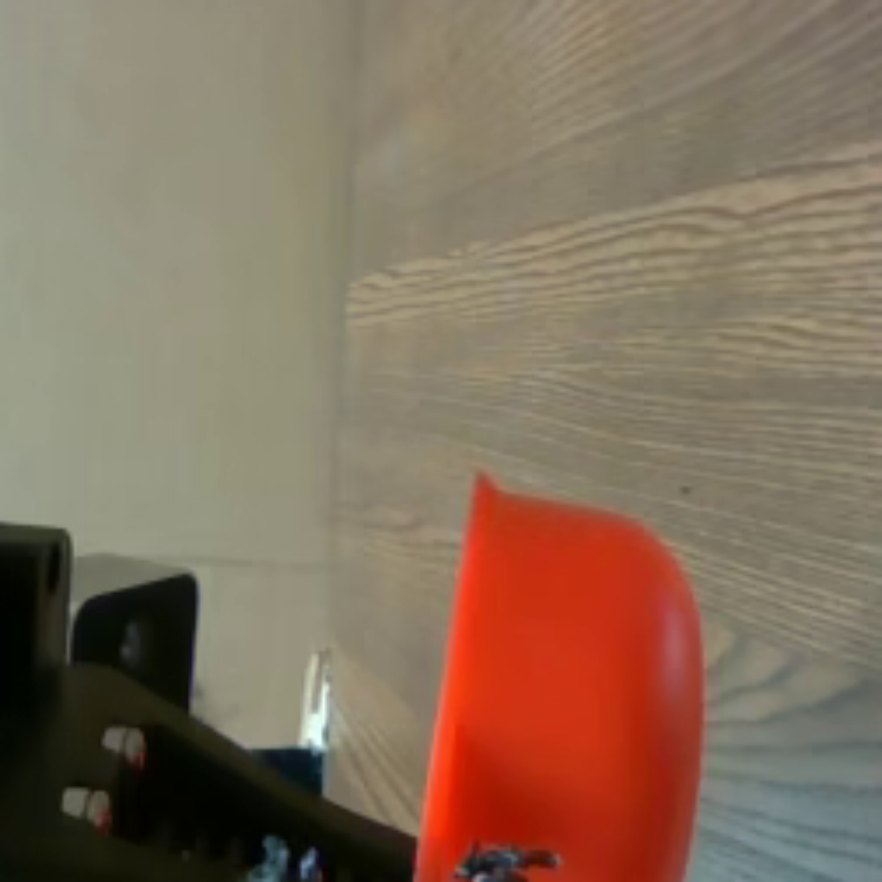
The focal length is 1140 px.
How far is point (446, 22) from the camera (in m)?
0.696
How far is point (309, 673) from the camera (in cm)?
89.4
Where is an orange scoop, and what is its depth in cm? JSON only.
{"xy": [565, 764], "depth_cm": 11.6}
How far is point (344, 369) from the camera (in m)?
0.881
